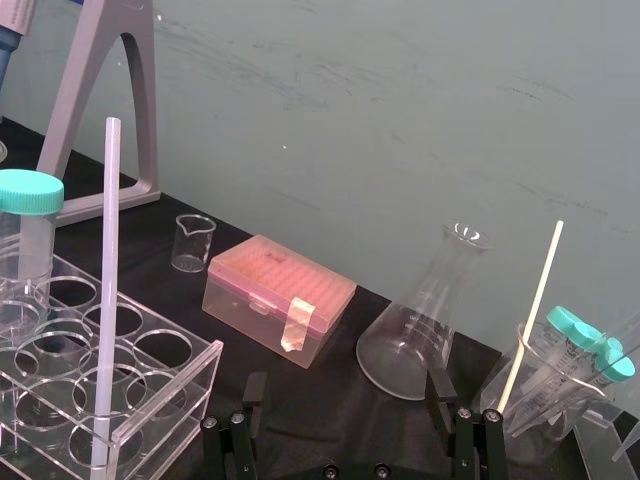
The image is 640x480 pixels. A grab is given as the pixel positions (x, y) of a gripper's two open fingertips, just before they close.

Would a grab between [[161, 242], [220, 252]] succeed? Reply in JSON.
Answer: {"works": true}

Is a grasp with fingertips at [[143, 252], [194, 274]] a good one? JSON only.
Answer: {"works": false, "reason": "misses"}

